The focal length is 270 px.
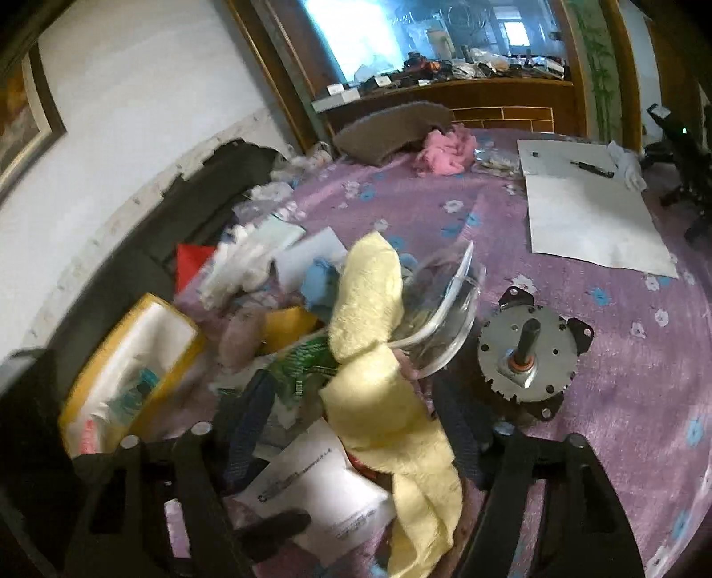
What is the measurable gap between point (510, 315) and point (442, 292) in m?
0.039

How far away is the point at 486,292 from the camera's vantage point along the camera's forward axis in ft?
0.648

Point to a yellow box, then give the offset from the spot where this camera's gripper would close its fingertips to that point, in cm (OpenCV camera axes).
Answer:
(129, 369), offset (-29.9, 5.5, 13.8)

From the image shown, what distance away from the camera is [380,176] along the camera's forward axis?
41.5 cm

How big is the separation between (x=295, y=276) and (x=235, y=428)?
0.716 ft

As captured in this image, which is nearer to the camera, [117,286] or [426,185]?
[426,185]

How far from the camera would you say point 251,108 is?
49.89 inches

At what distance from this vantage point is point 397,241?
0.920 feet

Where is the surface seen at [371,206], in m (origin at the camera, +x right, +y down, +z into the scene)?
(0.025, -0.125, 0.350)

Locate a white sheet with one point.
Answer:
[588,222]

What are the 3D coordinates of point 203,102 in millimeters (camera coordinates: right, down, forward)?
(-816, -1086, 1034)

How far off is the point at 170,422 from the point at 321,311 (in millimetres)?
207

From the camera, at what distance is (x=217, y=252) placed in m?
0.376

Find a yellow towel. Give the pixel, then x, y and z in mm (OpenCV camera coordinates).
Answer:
[378,400], at (12, 45, 117)

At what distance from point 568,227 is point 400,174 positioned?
27.0 centimetres

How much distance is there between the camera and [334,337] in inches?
5.34

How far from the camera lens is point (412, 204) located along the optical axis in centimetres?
31.5

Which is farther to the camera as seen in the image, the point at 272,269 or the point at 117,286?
the point at 117,286

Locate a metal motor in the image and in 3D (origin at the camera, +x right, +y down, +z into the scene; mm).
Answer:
(530, 351), at (72, 21, 94)

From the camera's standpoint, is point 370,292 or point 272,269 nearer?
point 370,292

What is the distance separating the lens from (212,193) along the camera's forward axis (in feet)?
3.481
